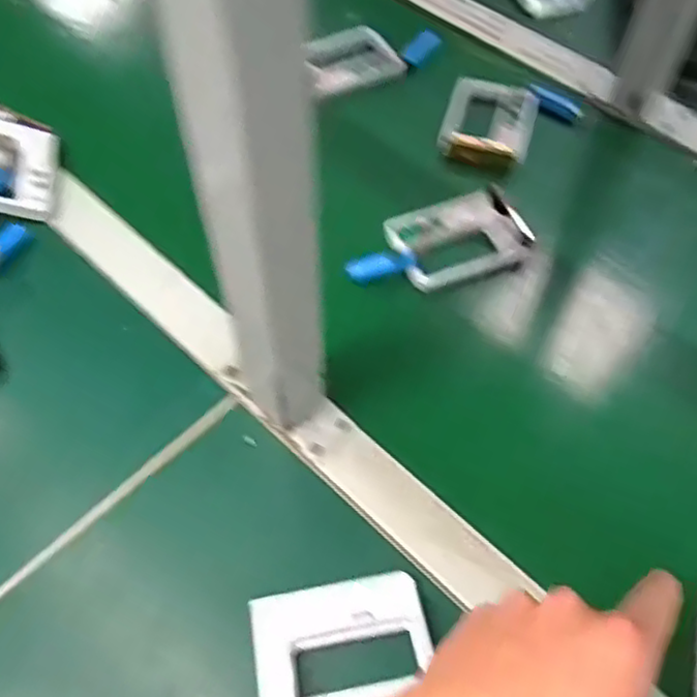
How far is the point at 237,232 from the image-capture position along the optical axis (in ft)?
1.03

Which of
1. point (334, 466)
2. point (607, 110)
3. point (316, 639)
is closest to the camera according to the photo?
point (316, 639)

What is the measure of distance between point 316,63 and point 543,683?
592 mm

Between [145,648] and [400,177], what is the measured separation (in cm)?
41.9

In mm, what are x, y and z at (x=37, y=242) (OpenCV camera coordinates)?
(-241, -82, 551)

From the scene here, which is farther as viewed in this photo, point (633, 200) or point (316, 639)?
point (633, 200)

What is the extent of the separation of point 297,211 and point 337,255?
0.838ft

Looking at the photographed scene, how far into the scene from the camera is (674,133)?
25.72 inches

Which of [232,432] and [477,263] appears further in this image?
[477,263]

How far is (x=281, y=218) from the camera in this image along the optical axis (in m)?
0.31

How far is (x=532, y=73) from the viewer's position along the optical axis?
27.91 inches

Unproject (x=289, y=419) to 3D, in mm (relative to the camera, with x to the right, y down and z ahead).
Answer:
(-39, 47, 469)

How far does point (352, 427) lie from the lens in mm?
478

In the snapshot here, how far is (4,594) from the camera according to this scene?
0.42 metres

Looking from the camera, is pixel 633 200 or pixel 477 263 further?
pixel 633 200

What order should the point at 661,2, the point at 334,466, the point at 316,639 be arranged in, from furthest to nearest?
the point at 661,2, the point at 334,466, the point at 316,639

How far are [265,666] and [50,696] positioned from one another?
0.13m

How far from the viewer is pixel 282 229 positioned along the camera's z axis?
318 mm

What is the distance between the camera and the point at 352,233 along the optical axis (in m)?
0.59

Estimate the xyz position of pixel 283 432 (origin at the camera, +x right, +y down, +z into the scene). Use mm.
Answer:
(-43, 56, 474)

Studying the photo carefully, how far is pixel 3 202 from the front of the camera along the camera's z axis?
56.5 centimetres

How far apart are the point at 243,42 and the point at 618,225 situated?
536mm

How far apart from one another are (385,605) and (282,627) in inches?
2.36
